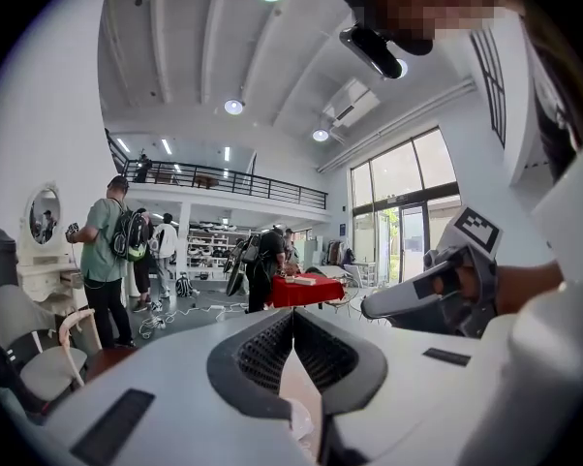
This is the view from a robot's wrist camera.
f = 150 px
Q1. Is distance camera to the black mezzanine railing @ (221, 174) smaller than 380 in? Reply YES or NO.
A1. YES

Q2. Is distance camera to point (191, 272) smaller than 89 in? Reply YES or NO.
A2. NO

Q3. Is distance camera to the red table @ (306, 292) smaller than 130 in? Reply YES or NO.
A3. YES

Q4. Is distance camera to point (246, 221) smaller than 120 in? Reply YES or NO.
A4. NO

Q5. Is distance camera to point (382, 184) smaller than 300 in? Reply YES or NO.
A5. YES

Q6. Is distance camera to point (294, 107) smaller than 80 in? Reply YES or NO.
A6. NO

